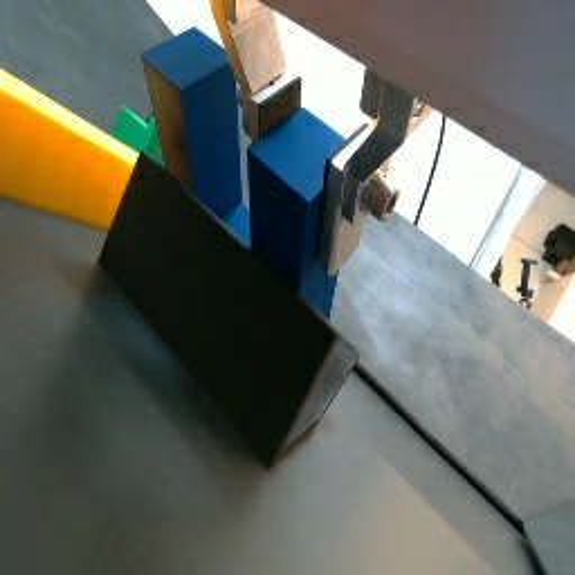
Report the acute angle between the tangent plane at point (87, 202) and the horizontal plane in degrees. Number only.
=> 90
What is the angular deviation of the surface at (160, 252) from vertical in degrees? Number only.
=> 1
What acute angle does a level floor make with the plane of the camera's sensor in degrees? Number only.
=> 82
